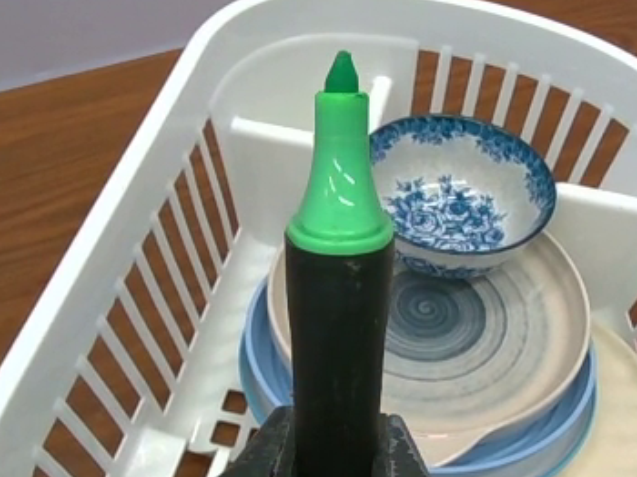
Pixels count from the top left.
| spatial distance the basket at pixel <406, 8> to point <481, 51> | 5 cm. |
| camera depth of the blue-and-white patterned bowl at pixel <461, 199> | 46 cm. |
| which nearer point <6, 133> or the basket at pixel <406, 8> | The basket at pixel <406, 8>. |
